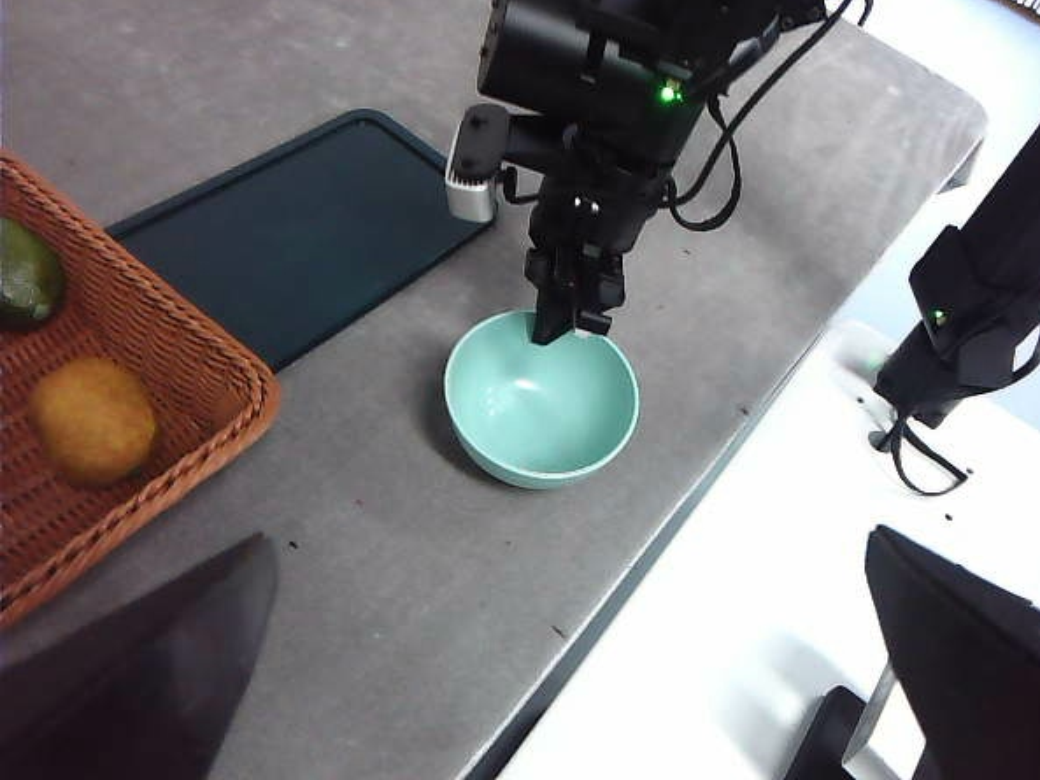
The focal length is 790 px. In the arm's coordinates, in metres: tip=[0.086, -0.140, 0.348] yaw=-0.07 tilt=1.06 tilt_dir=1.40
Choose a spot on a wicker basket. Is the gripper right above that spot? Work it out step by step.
Wicker basket: at (167, 333)
Where the gripper would land: below the picture
Gap right in the picture ≈ -0.191 m
Gap up in the picture ≈ 0.251 m
Picture right, in the arm's axes = (cos(yaw), sin(yaw)) = (cos(-0.07), sin(-0.07)) = (0.998, -0.070)
Picture up, in the arm's axes = (-sin(yaw), cos(yaw)) = (0.070, 0.998)
Move = gap right × picture right + gap up × picture up = -0.191 × (0.998, -0.070) + 0.251 × (0.070, 0.998) = (-0.173, 0.264) m
Goal = tip + move = (0.086, -0.140) + (-0.173, 0.264) = (-0.087, 0.124) m
Distance to move = √((-0.173)² + 0.264²) = 0.316 m
Lined up (within 0.02 m)? 0.316 ≥ 0.02, so no
